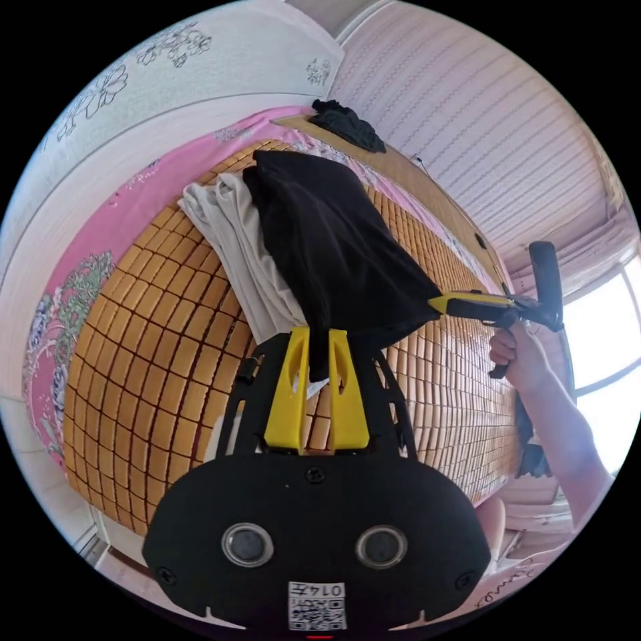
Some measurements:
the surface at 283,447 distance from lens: 6.0 centimetres
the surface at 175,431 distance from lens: 17.4 centimetres
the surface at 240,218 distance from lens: 24.4 centimetres
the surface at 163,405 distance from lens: 17.7 centimetres
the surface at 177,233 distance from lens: 24.4 centimetres
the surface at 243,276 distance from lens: 25.0 centimetres
